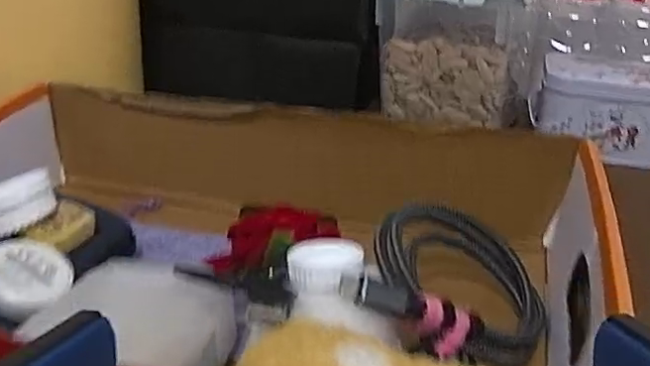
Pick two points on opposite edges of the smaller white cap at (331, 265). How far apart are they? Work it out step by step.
True size ≈ 2.9 cm
Endpoints: (286, 267), (364, 265)
Size in pixels = √((364 − 286)² + (267 − 265)²) = 78 px
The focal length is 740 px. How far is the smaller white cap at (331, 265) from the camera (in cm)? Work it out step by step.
Depth = focal length × true size ÷ size in pixels = 740 × 2.9 ÷ 78 = 27.5 cm
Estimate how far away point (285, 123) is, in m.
0.41
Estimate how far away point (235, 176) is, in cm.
42.7
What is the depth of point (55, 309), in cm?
26.3
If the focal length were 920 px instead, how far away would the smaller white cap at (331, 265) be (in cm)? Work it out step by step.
Depth = focal length × true size ÷ size in pixels = 920 × 2.9 ÷ 78 = 34.2 cm
